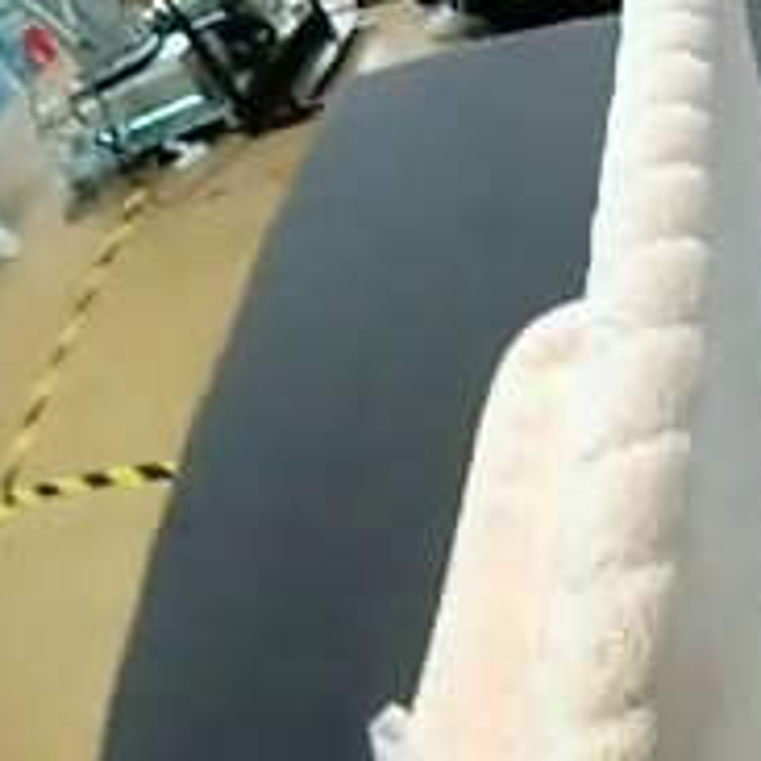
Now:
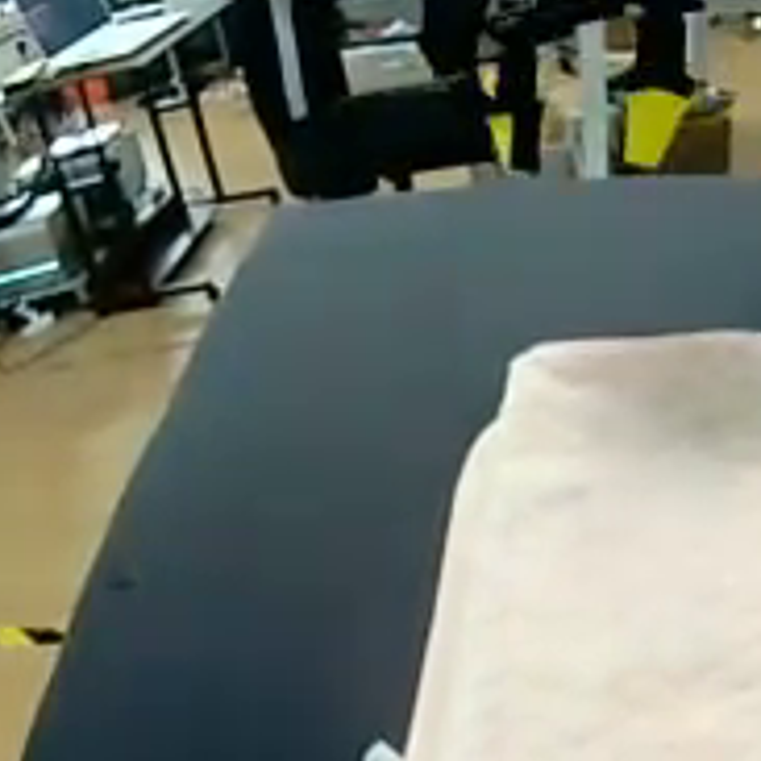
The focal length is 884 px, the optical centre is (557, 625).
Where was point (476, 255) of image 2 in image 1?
[535, 118]
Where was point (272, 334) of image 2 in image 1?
[326, 250]
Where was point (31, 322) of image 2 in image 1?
[182, 154]
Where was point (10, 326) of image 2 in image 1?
[161, 161]
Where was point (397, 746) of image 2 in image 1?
[406, 710]
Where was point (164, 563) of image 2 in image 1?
[222, 510]
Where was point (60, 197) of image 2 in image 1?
[187, 37]
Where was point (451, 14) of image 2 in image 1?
out of view
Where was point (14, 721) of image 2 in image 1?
hidden
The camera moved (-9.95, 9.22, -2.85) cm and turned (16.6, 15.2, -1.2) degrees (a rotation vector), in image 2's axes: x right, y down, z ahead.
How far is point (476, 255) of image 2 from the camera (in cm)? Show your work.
Same point in image 1: (535, 118)
Lens distortion: too large to triangulate
Estimated depth ≈ 61.9 cm
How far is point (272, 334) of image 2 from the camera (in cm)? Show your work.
Same point in image 1: (326, 250)
Lens distortion: too large to triangulate
Estimated depth ≈ 56.9 cm
